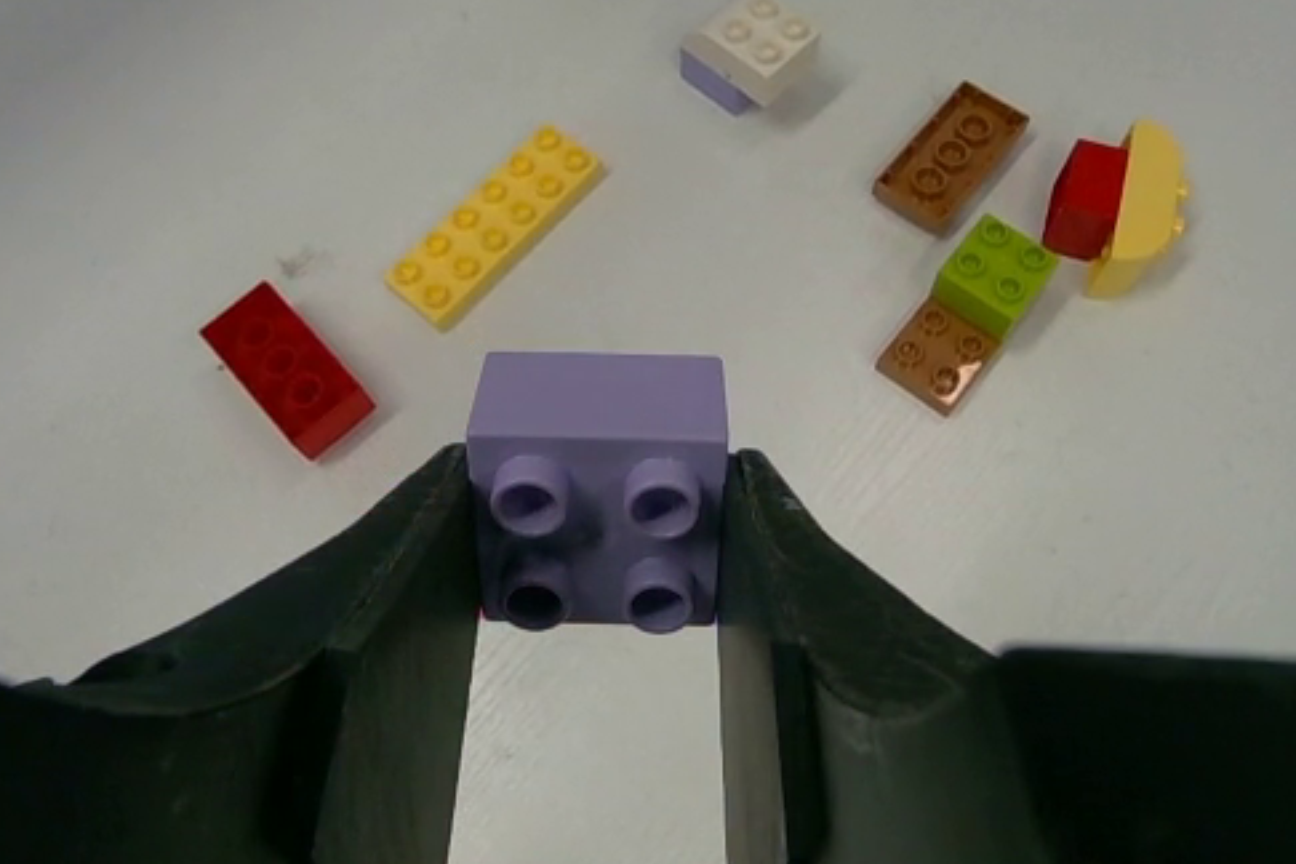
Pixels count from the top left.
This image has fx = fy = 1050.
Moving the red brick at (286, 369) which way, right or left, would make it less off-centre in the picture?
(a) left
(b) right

b

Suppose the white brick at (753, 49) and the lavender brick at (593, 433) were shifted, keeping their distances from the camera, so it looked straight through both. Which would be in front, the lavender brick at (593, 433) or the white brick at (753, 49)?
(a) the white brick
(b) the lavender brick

b

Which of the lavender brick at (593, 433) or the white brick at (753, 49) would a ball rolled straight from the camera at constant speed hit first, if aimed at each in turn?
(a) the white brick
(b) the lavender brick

b

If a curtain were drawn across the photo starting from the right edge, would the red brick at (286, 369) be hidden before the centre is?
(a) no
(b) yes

a

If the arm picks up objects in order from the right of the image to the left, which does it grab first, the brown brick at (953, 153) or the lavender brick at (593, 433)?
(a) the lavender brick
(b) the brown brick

b

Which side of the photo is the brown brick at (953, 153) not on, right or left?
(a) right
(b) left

b

